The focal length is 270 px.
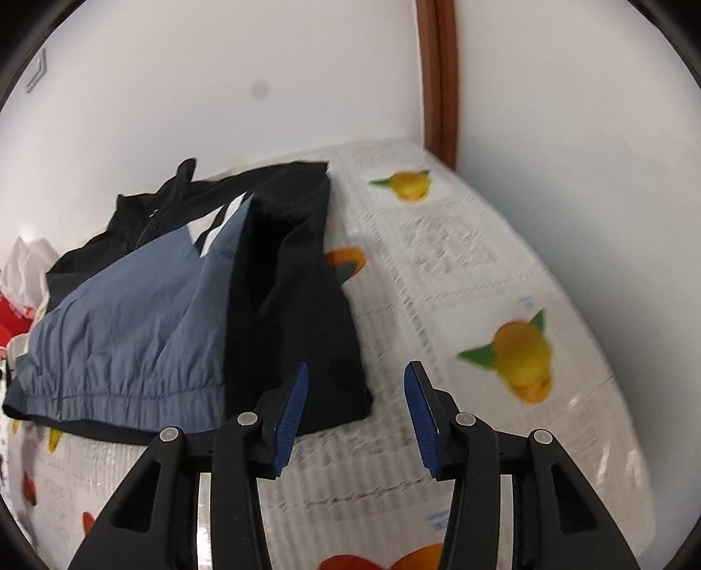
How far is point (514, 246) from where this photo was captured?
224 millimetres

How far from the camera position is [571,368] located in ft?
0.473

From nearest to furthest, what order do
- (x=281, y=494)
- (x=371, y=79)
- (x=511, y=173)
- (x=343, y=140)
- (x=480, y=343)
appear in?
(x=281, y=494), (x=480, y=343), (x=511, y=173), (x=371, y=79), (x=343, y=140)

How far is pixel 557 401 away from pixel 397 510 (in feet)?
0.399

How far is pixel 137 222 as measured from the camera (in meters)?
0.360

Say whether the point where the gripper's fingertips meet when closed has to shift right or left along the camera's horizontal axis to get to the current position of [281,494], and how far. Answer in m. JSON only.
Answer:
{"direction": "left", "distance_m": 0.043}

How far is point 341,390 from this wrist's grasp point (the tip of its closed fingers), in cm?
2.9

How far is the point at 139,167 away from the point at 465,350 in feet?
1.989

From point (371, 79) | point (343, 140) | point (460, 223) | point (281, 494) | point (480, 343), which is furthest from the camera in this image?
point (343, 140)

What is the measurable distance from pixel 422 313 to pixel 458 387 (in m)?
0.060

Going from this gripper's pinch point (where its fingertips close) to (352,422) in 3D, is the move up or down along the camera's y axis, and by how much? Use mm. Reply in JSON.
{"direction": "down", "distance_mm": 36}

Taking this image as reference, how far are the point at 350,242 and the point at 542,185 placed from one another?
24.8 cm

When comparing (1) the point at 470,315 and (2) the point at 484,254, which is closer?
(1) the point at 470,315

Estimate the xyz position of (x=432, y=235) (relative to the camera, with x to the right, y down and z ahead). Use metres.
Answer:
(0.072, -0.059, 0.241)

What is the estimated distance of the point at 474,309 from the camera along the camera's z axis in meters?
0.186

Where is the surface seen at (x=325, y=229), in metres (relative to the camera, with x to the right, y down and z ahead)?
(-0.029, -0.068, 0.263)

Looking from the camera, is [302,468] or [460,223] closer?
[302,468]

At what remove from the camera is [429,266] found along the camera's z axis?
21.8cm

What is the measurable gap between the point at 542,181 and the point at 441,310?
232 millimetres

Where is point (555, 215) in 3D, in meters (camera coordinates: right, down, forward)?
(0.239, -0.098, 0.246)

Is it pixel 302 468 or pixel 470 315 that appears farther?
pixel 470 315

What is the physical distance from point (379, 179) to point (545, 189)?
8.39 inches

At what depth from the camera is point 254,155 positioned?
0.422 metres

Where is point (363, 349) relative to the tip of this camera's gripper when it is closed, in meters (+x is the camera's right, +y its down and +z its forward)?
(0.005, -0.003, 0.046)

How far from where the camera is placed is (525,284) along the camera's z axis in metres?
0.195

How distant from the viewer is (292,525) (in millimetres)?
107

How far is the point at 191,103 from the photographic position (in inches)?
12.15
